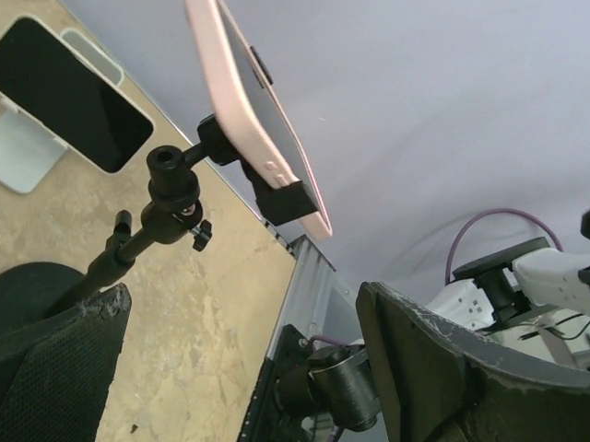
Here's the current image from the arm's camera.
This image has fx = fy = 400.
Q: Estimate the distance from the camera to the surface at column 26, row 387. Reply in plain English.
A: Around 8.1cm.
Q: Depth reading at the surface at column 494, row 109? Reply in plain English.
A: It's roughly 54.6cm from the lens.
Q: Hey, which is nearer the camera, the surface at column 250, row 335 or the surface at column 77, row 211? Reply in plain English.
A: The surface at column 77, row 211 is nearer the lens.
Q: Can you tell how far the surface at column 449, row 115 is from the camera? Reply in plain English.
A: The surface at column 449, row 115 sits about 56.2cm away.
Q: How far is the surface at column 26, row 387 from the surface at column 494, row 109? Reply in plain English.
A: Straight line: 59.7cm.
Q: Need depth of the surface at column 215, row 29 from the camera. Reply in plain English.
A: The camera is 13.8cm from the surface at column 215, row 29.
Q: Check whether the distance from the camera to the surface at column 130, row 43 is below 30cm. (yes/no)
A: no
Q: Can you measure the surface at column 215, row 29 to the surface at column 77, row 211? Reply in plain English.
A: About 34.9cm, straight-line.
